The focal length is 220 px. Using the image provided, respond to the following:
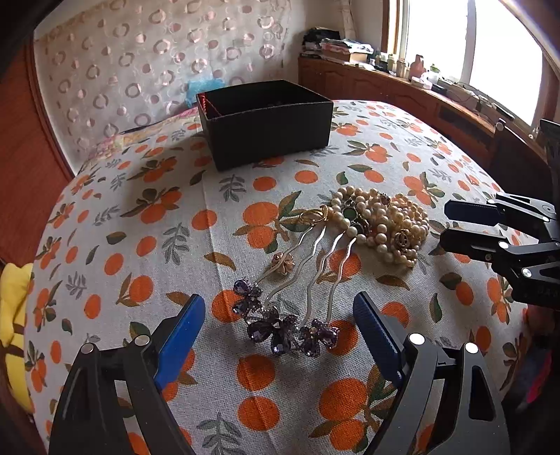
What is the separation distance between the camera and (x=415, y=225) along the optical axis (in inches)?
5.25

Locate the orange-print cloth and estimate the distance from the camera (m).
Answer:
(174, 224), 0.160 m

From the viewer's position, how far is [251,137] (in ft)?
0.595

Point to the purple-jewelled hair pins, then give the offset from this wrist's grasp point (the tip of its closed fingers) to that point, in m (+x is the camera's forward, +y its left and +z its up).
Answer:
[280, 332], offset (-0.030, 0.000, -0.012)

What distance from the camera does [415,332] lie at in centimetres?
10.5

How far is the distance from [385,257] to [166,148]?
0.283 m

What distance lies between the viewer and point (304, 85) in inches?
70.85

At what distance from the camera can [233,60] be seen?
1427 millimetres

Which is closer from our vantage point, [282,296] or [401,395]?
[401,395]

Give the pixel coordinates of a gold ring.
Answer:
(311, 217)

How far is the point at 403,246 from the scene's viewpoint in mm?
130

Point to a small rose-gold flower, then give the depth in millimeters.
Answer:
(281, 261), 137 millimeters

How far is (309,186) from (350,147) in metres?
0.096

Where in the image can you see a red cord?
(203, 103)

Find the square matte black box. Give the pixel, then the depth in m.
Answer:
(265, 129), 0.180 m

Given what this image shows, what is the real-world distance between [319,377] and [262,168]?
0.179 m

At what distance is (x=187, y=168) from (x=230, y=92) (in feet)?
0.420

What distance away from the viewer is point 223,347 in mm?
105

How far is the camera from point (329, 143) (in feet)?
0.764

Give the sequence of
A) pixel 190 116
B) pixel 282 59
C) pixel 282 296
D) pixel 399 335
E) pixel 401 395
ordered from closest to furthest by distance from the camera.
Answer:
pixel 401 395, pixel 399 335, pixel 282 296, pixel 190 116, pixel 282 59

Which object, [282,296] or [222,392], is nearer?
[222,392]

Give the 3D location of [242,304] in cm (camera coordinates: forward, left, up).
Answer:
(10.9, 2.0, -3.5)

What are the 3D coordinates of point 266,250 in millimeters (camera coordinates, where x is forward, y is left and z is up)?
(144, 9, -8)
